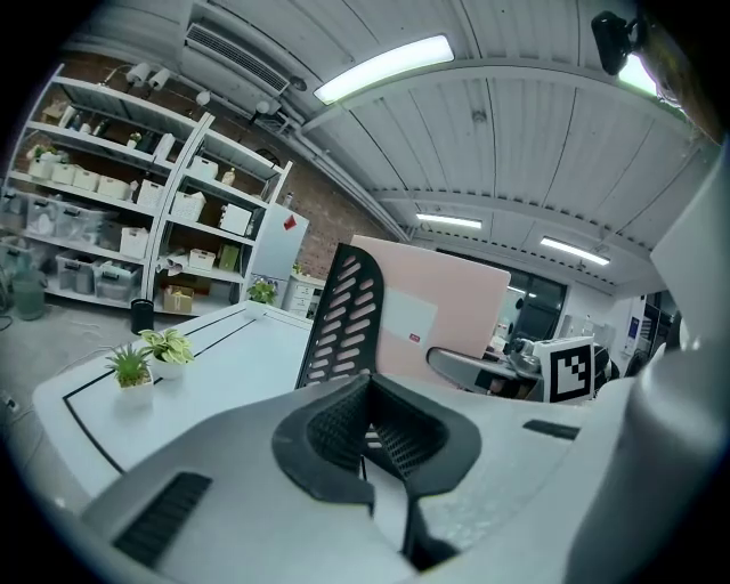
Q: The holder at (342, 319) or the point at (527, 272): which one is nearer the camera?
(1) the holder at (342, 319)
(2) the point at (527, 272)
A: (1)
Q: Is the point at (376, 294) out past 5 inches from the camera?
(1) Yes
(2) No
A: (1)
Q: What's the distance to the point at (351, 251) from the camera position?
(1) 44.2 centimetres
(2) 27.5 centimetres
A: (2)
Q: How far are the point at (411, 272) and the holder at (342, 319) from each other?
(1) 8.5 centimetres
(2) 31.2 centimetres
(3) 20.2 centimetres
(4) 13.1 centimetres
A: (4)
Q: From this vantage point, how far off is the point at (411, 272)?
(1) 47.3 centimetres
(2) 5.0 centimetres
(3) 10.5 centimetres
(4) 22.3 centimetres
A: (4)
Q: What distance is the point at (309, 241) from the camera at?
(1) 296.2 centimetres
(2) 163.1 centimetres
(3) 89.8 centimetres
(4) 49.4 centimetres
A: (1)
